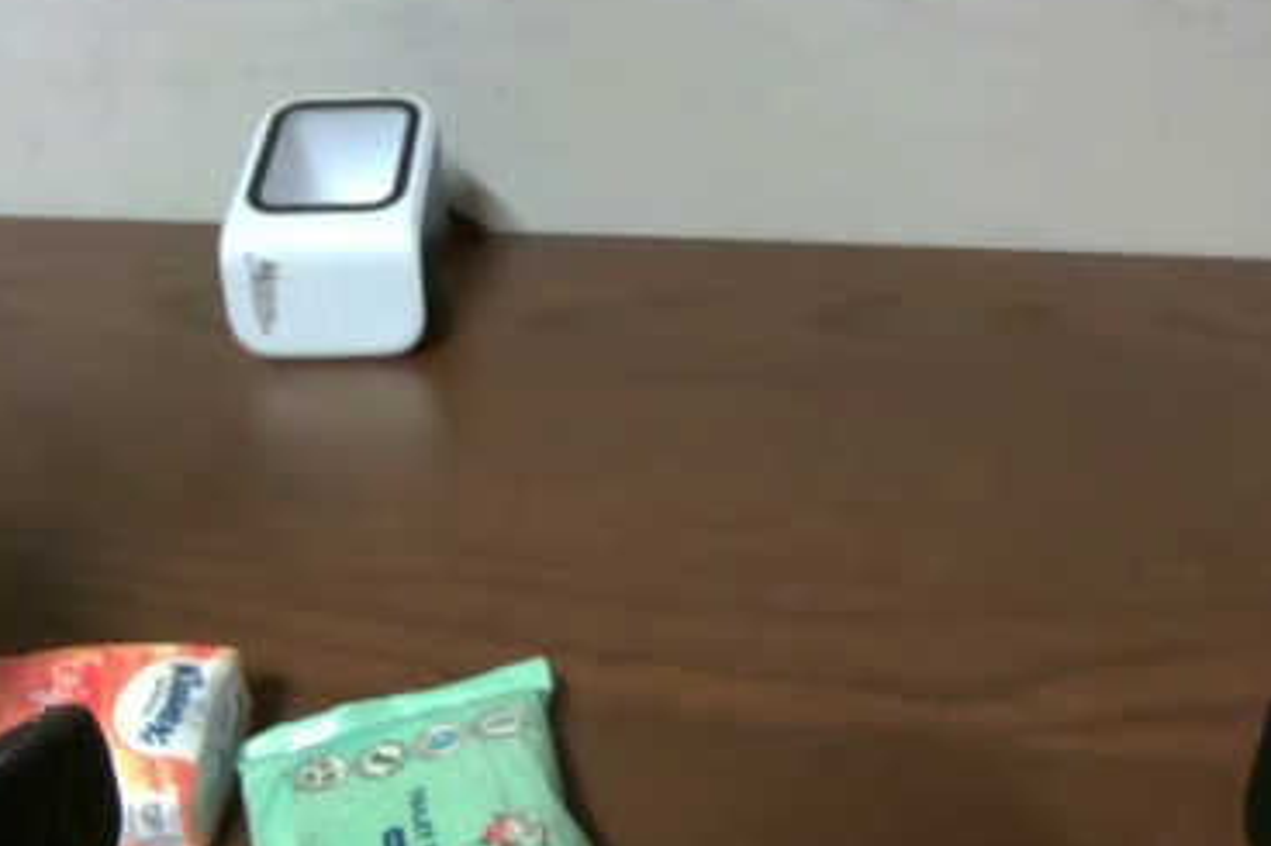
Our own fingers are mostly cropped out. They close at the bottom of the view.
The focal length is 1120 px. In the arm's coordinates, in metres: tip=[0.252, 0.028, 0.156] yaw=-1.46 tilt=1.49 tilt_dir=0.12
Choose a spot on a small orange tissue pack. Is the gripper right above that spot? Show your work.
Small orange tissue pack: pixel (164, 695)
Going straight down, the gripper lands: below the picture
Offset right in the picture ≈ -0.136 m
Offset up in the picture ≈ 0.145 m
Picture right, in the arm's axes = (cos(yaw), sin(yaw)) = (cos(-1.46), sin(-1.46)) = (0.111, -0.994)
Picture up, in the arm's axes = (-sin(yaw), cos(yaw)) = (0.994, 0.111)
Move = offset right × picture right + offset up × picture up = -0.136 × (0.111, -0.994) + 0.145 × (0.994, 0.111) = (0.129, 0.151) m
Goal = tip + move = (0.252, 0.028) + (0.129, 0.151) = (0.381, 0.179) m
Distance to move = √(0.129² + 0.151²) = 0.199 m
Lined up (within 0.02 m)? 0.199 ≥ 0.02, so no
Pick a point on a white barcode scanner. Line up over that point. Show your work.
White barcode scanner: pixel (329, 233)
Going straight down, the gripper lands: below the picture
Offset right in the picture ≈ -0.152 m
Offset up in the picture ≈ 0.383 m
Picture right, in the arm's axes = (cos(yaw), sin(yaw)) = (cos(-1.46), sin(-1.46)) = (0.111, -0.994)
Picture up, in the arm's axes = (-sin(yaw), cos(yaw)) = (0.994, 0.111)
Move = offset right × picture right + offset up × picture up = -0.152 × (0.111, -0.994) + 0.383 × (0.994, 0.111) = (0.364, 0.194) m
Goal = tip + move = (0.252, 0.028) + (0.364, 0.194) = (0.616, 0.222) m
Distance to move = √(0.364² + 0.194²) = 0.412 m
Already lined up (within 0.02 m)? 0.412 ≥ 0.02, so no
